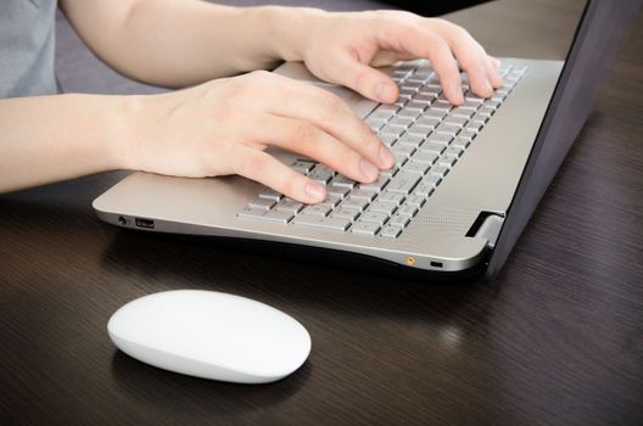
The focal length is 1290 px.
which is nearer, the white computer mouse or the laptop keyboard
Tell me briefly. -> The white computer mouse is the nearer one.
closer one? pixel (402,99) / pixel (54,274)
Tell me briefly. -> Pixel (54,274), by the look of it.
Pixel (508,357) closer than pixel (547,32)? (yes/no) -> yes
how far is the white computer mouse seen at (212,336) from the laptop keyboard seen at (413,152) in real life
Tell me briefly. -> About 24.4 centimetres.
